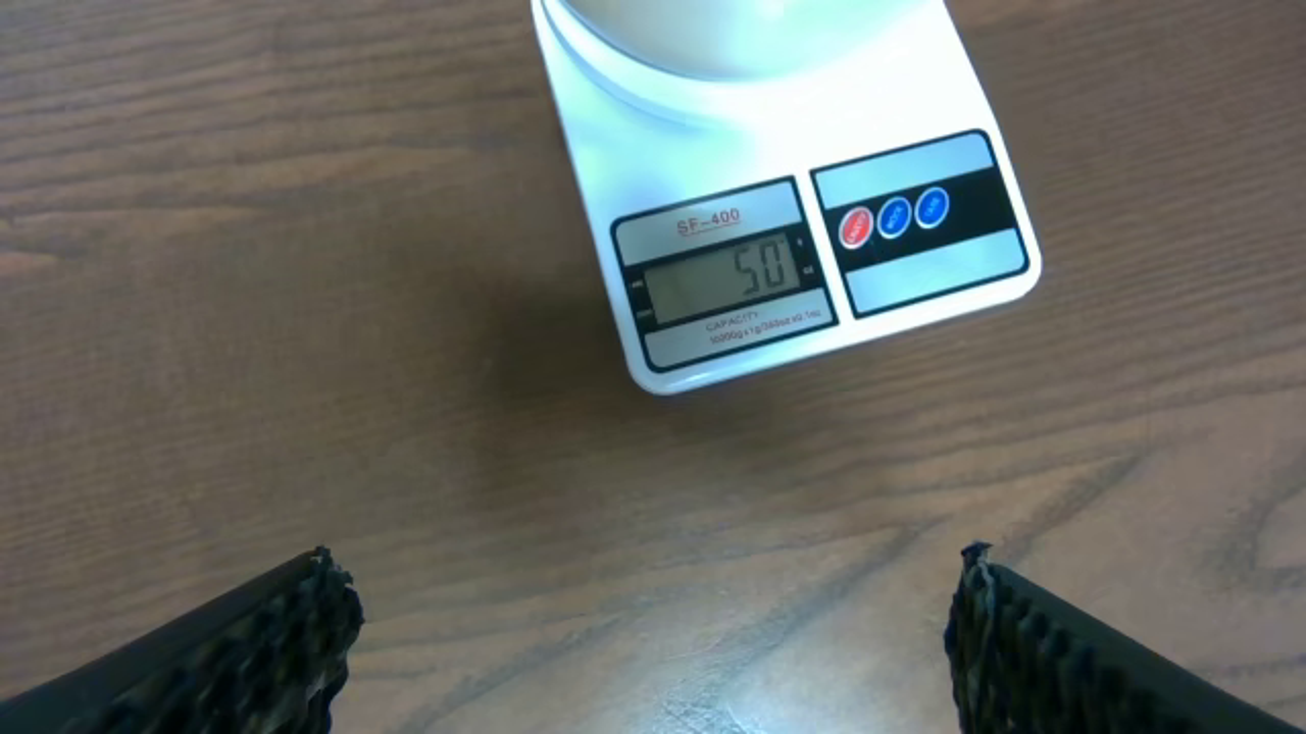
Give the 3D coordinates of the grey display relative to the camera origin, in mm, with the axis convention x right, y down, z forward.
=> [30, -33, 227]
